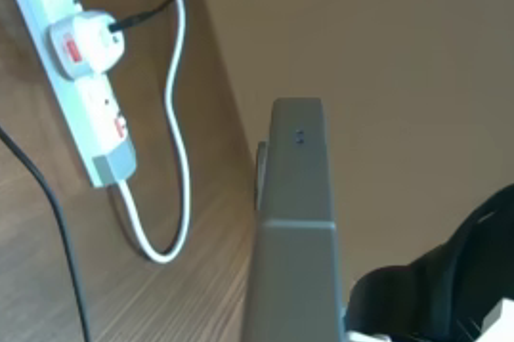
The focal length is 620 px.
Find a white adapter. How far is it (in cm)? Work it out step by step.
Location: (79, 44)
Edges: (49, 78), (123, 47)
Size in the image = √((123 − 49)² + (78 − 47)²) = 80 px
True size ≈ 6.7 cm
Distance from the camera = focal length × true size ÷ size in the image = 620 × 6.7 ÷ 80 = 51.9 cm
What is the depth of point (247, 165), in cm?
95.6
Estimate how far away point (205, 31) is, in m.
0.89
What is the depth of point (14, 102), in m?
0.48
